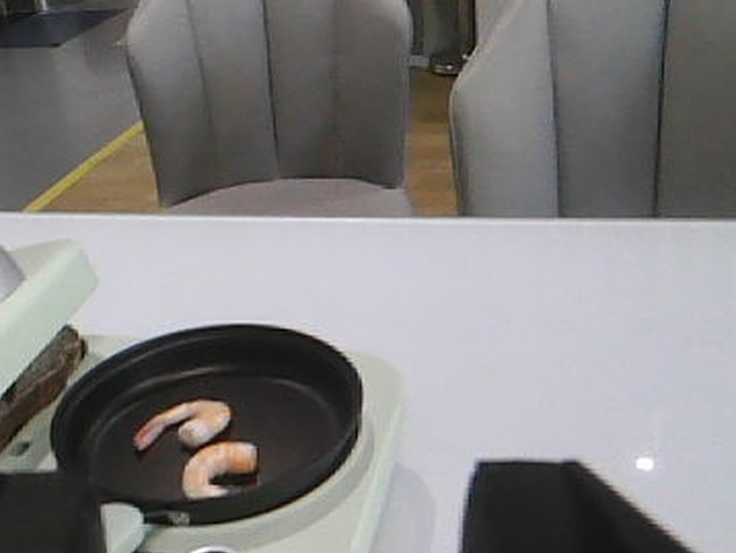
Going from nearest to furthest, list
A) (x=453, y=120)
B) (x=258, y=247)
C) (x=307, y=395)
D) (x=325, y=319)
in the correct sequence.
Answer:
(x=307, y=395) → (x=325, y=319) → (x=258, y=247) → (x=453, y=120)

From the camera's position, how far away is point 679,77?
125.8cm

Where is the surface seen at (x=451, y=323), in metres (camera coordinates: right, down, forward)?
(0.059, 0.034, 0.737)

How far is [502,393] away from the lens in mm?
652

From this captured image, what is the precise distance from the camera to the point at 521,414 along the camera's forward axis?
633 mm

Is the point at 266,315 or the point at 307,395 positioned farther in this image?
the point at 266,315

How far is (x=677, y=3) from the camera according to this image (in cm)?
125.1

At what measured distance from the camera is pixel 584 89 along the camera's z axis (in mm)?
1274

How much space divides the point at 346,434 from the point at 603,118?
88.7 centimetres

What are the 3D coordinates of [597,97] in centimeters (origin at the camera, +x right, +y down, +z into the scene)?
(27.7, -21.9, 127.7)

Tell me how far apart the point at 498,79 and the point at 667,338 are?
61.0cm

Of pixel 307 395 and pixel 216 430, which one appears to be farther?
pixel 307 395

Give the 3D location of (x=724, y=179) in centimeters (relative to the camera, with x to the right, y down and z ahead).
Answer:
(41.6, -11.4, 125.0)

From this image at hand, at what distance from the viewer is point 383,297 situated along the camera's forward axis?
0.780 m

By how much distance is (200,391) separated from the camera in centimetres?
57.1

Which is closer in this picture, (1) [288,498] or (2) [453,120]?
(1) [288,498]

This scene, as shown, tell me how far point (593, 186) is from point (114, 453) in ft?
2.986

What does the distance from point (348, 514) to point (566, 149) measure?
90.6 centimetres

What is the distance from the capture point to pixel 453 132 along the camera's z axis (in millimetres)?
1258

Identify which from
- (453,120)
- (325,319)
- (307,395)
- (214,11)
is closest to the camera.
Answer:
(307,395)

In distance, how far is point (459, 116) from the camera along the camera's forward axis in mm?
1246

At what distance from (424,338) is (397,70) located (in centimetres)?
100.6

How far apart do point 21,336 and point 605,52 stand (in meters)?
0.936
